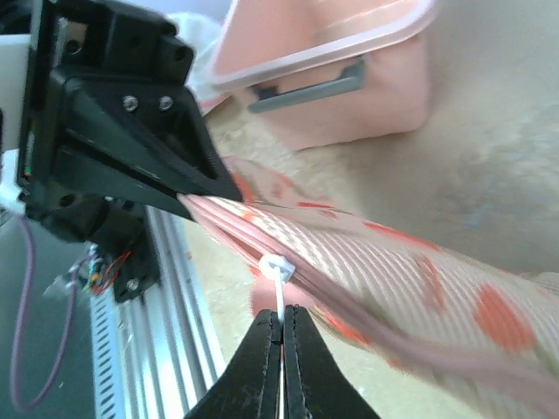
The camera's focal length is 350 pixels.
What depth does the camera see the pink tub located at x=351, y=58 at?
about 0.279 m
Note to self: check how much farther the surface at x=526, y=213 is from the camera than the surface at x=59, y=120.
about 0.146 m
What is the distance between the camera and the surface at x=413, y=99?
about 0.327 m
